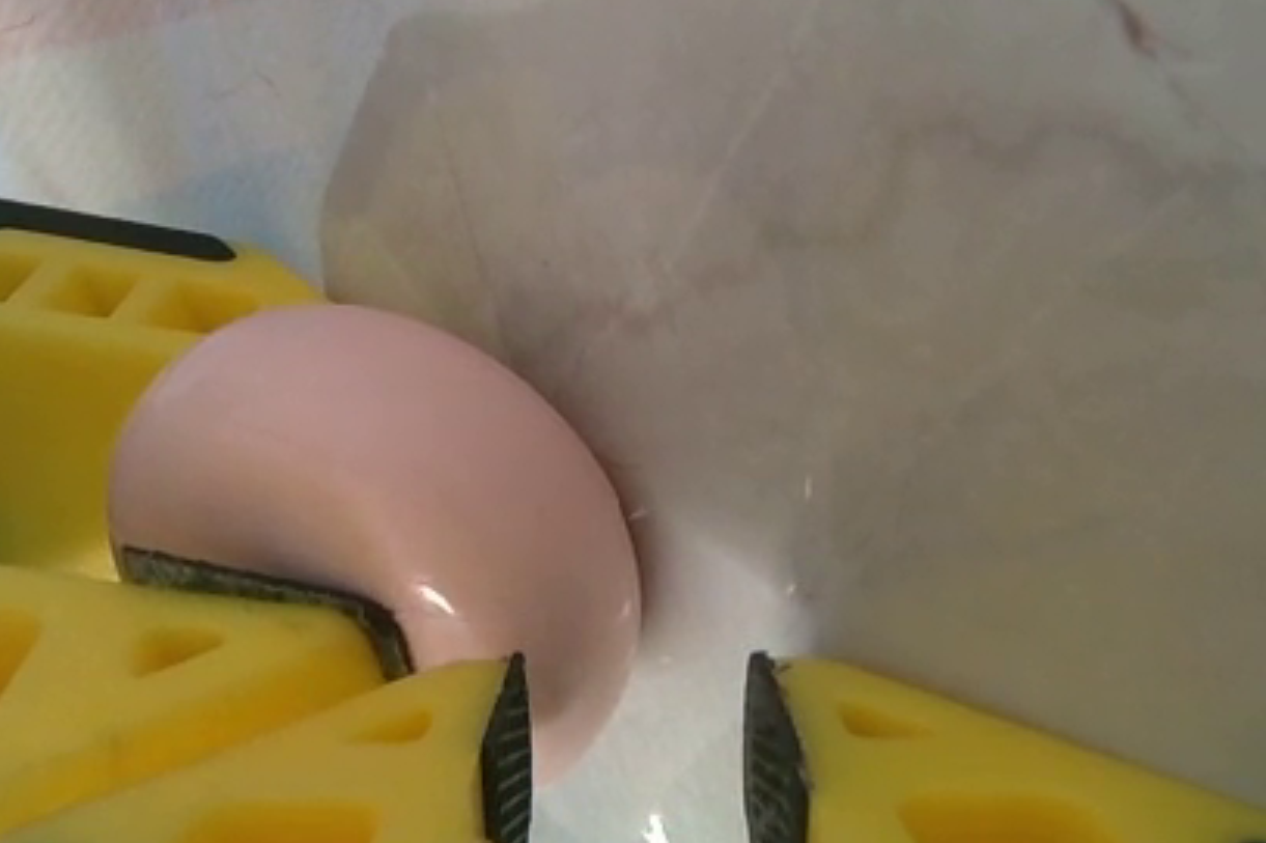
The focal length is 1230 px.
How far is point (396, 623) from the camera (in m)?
0.09
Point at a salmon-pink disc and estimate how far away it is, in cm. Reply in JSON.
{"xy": [343, 449], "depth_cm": 9.1}
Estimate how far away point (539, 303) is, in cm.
10.5
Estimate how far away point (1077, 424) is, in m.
0.07
